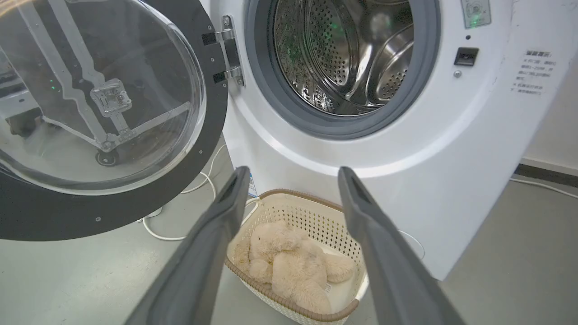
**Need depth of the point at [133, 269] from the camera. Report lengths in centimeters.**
Looks like 61.3 cm.

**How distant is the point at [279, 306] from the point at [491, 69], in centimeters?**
About 49.3 cm.

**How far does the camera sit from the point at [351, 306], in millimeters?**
Close to 345 mm.

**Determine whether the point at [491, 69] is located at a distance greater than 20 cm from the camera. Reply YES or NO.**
YES

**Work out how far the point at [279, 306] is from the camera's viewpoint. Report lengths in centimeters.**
I'd say 41.6 cm.

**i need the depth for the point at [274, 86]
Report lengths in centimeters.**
Estimated at 49.4 cm.

